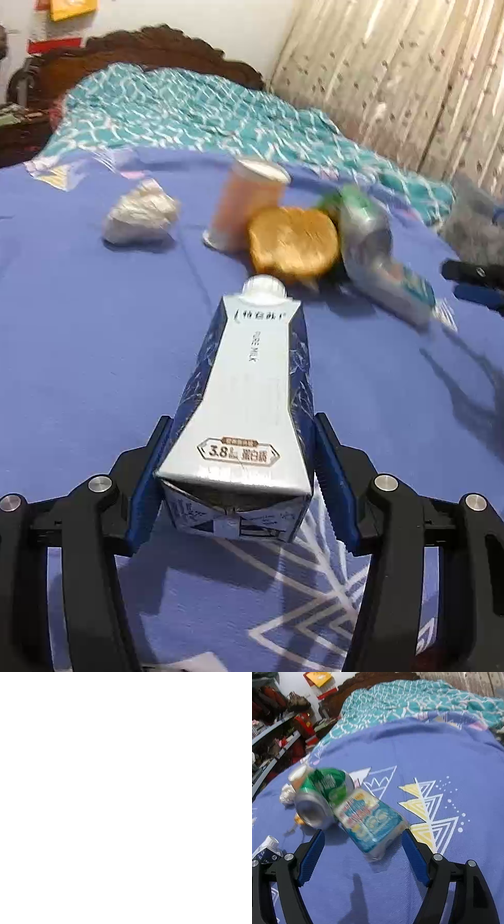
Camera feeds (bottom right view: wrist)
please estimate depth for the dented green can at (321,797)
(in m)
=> ~0.176 meters
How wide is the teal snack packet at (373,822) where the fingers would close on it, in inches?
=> ~2.5 inches
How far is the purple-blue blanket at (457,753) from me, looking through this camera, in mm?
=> ~217 millimeters
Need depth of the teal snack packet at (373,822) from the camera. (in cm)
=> ~15.4 centimeters
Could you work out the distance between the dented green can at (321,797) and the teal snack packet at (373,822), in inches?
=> ~3.2 inches
